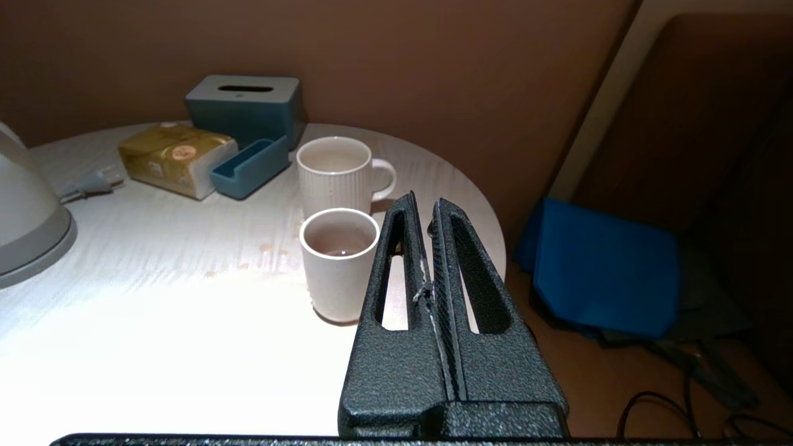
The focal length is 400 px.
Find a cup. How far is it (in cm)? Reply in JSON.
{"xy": [339, 231], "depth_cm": 40.4}
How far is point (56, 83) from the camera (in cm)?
71.6
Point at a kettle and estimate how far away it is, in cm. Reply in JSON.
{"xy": [37, 222], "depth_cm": 44.3}
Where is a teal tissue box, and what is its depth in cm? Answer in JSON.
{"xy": [246, 107], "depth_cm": 63.4}
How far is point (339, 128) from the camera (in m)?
0.769
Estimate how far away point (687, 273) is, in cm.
82.7
